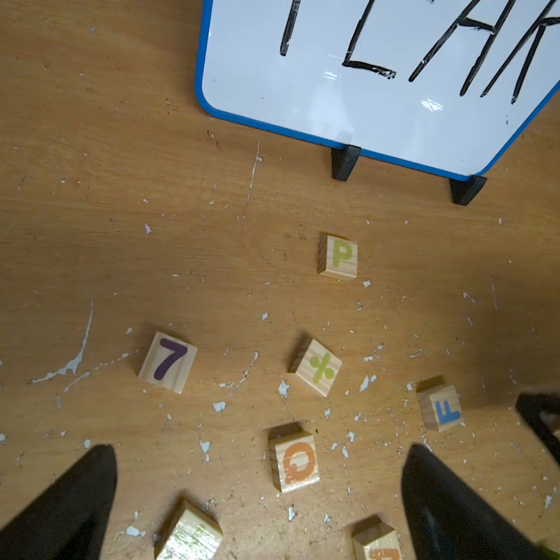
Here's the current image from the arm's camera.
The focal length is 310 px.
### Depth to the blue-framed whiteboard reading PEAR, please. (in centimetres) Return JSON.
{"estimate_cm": 25.5}

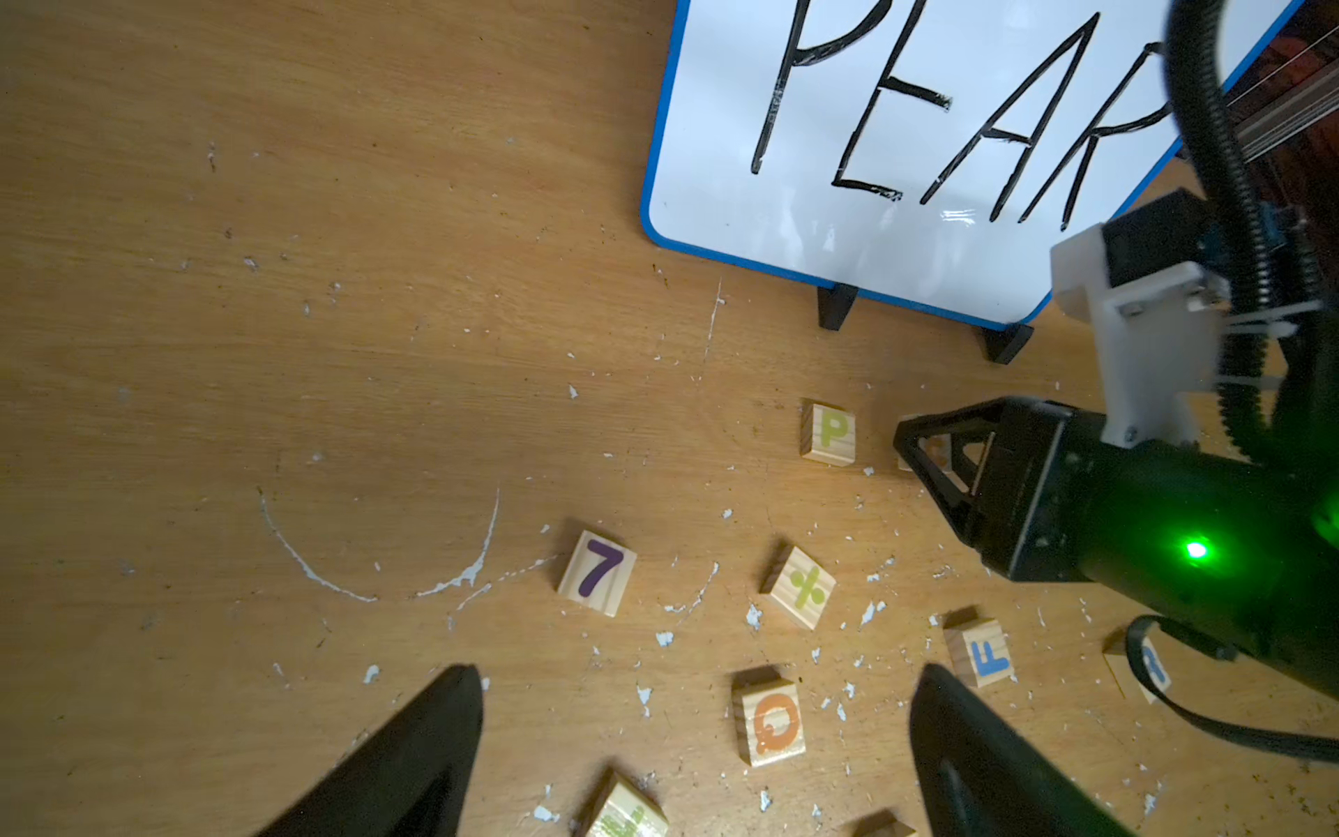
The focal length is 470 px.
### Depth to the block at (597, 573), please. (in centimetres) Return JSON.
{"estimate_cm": 22.4}

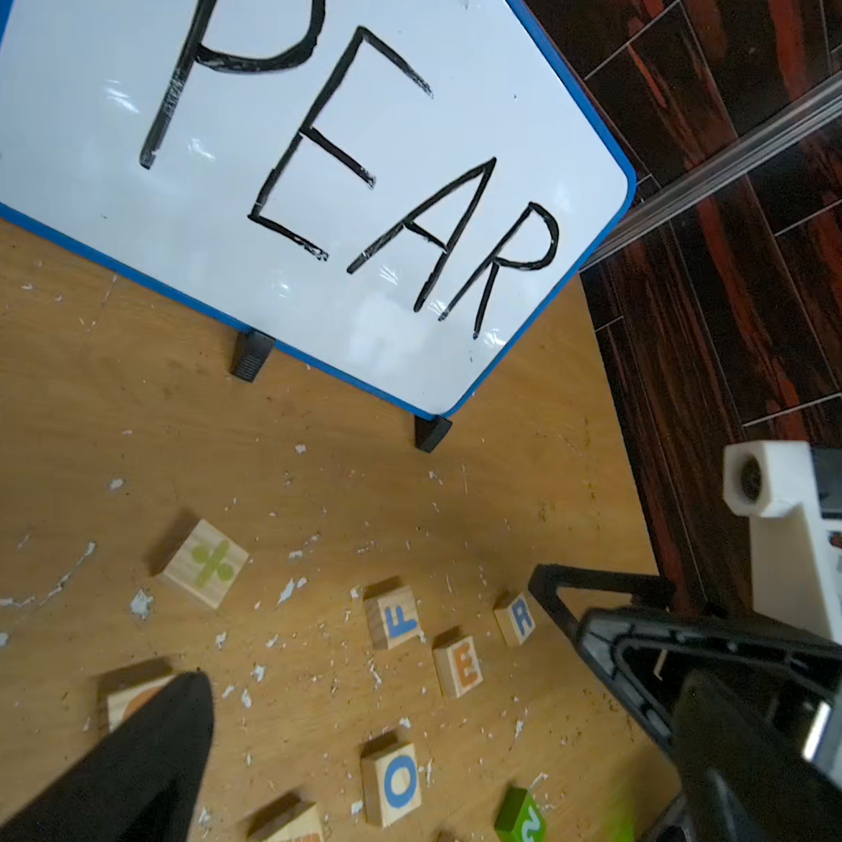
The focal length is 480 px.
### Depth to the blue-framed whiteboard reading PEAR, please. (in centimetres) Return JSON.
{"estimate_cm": 25.6}

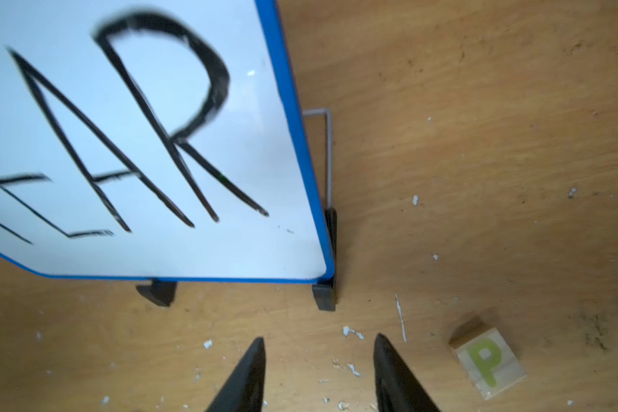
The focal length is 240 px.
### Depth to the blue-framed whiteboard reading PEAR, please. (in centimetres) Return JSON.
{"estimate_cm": 12.5}

